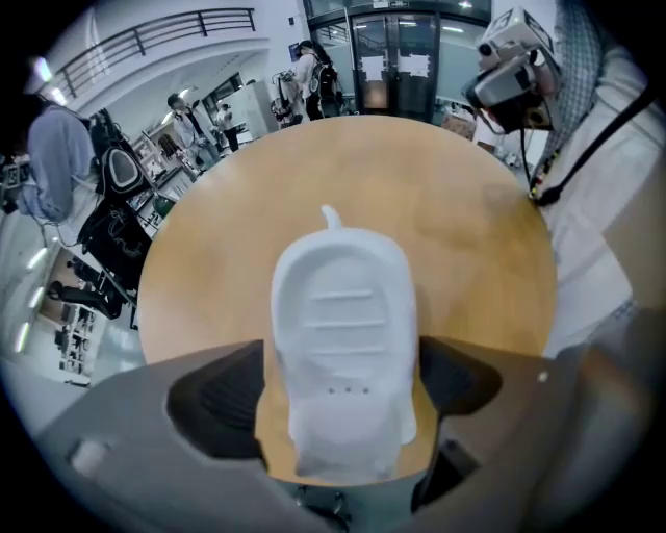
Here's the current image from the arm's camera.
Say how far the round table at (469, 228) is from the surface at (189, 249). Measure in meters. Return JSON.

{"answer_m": 0.460}

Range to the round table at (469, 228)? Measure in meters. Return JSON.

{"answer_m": 0.173}

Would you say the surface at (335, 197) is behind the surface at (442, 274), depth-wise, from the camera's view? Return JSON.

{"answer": true}

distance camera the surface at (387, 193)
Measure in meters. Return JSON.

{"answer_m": 0.227}

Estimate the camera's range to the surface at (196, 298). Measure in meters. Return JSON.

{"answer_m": 0.175}

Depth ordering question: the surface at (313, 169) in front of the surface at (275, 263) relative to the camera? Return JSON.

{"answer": false}

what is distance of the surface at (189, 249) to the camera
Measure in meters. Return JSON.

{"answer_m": 0.232}

